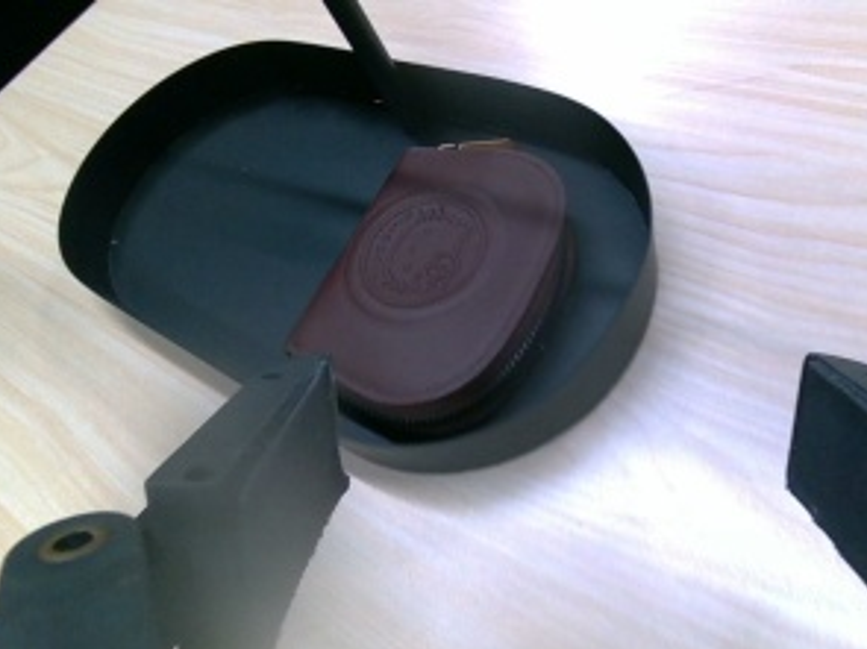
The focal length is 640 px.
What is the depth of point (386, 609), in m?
0.200
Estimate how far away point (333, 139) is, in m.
0.314
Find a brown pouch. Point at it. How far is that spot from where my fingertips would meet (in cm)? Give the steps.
Where the fingertips would meet: pixel (558, 389), depth ≈ 11.2 cm
Brown pouch: pixel (442, 292), depth ≈ 21.6 cm
Ahead = object depth - fingertip depth = 21.6 - 11.2 = 10.4 cm
Right of the fingertips ≈ -3.1 cm
Down from the fingertips ≈ -2.7 cm
Distance = √(ahead² + right² + down²) = √(10.4² + (-3.1)² + (-2.7)²) = 11.2 cm
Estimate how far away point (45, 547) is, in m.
0.062
